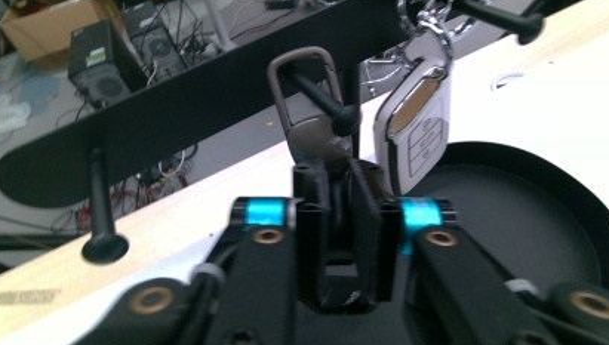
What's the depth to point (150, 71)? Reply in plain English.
Point (150, 71) sits about 135.4 cm away.

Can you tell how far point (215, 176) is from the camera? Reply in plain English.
Looks like 35.2 cm.

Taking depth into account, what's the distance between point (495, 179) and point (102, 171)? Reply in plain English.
The distance is about 28.3 cm.

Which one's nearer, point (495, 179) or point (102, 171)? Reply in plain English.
Point (102, 171) is nearer.

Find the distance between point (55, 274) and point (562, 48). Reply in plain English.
61.0 cm

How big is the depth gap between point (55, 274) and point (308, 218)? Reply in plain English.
23.1 cm farther.

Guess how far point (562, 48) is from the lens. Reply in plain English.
About 38.4 cm.

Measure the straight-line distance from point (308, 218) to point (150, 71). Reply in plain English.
About 150.0 cm apart.

